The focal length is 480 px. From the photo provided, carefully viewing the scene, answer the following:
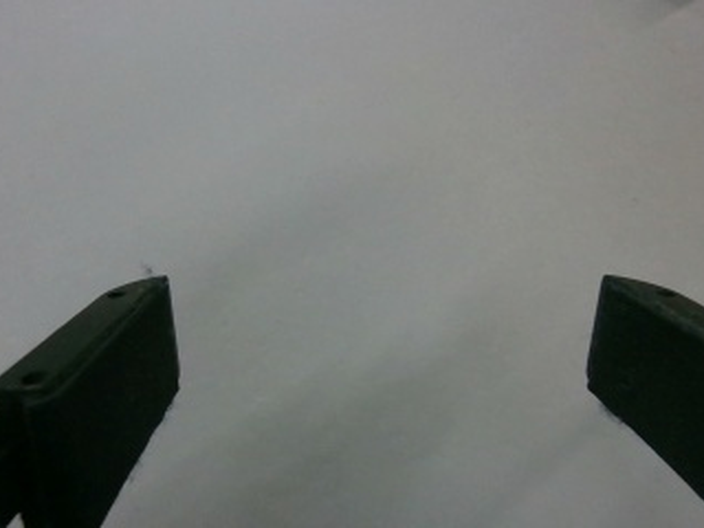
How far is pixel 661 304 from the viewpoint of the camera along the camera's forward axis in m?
0.080

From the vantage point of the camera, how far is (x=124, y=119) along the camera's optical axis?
18.5cm

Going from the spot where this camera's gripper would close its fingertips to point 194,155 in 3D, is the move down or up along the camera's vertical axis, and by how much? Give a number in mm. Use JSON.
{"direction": "up", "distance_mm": 47}

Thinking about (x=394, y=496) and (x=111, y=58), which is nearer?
(x=394, y=496)

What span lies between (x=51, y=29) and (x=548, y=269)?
0.784 feet

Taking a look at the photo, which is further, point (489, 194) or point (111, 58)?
point (111, 58)

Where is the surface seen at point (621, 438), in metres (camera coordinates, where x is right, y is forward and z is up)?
(0.070, 0.124, -0.045)

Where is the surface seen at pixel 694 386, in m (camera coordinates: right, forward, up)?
(0.052, 0.072, -0.018)

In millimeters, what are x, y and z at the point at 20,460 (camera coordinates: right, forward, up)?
(-41, 57, -24)

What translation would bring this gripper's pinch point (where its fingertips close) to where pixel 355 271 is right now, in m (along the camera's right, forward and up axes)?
(-0.008, 0.037, 0.004)

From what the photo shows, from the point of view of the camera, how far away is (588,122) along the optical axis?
185mm

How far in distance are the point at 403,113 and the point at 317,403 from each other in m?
0.117

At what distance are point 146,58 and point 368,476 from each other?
0.192m

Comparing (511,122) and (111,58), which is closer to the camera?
(511,122)

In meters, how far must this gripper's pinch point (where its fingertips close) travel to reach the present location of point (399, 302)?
0.032

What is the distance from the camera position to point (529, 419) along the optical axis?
4.97 inches

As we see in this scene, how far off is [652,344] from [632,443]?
0.059m

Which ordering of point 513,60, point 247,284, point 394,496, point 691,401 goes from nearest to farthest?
point 691,401 → point 394,496 → point 247,284 → point 513,60

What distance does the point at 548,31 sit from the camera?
0.707ft

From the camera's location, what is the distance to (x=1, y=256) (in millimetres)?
152

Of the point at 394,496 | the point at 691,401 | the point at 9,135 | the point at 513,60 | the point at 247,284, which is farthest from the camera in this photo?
the point at 513,60

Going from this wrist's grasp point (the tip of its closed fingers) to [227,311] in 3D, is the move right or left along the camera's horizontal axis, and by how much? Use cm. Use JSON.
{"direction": "left", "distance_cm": 4.6}

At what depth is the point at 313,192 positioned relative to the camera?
16.6 cm

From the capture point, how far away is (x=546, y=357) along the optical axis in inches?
5.33

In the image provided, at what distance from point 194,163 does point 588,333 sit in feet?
0.468

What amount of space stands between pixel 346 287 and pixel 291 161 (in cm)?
5.6

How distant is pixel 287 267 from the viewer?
150 millimetres
